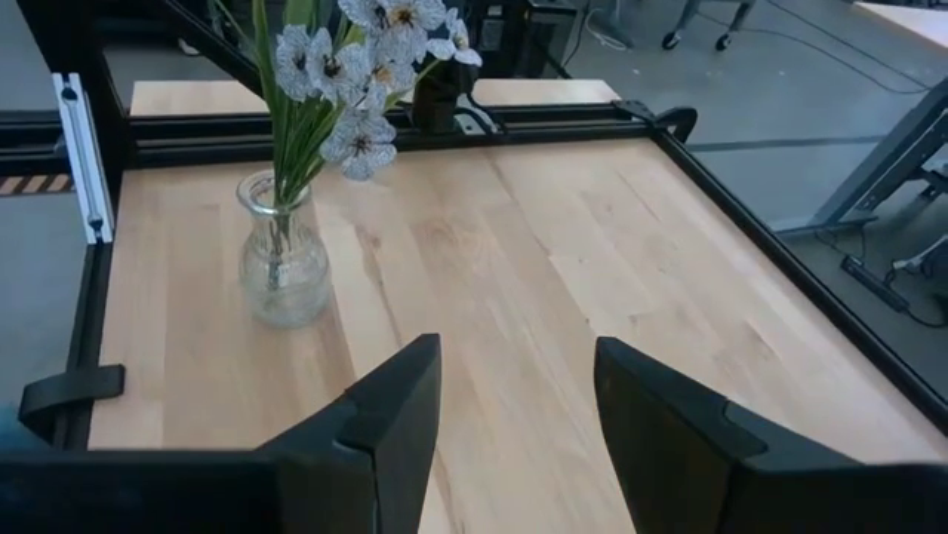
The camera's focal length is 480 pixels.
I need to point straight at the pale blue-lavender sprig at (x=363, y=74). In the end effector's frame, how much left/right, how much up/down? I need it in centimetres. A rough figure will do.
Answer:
6 cm left, 6 cm up
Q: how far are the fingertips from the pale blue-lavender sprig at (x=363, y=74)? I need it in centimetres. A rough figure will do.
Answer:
approximately 17 cm
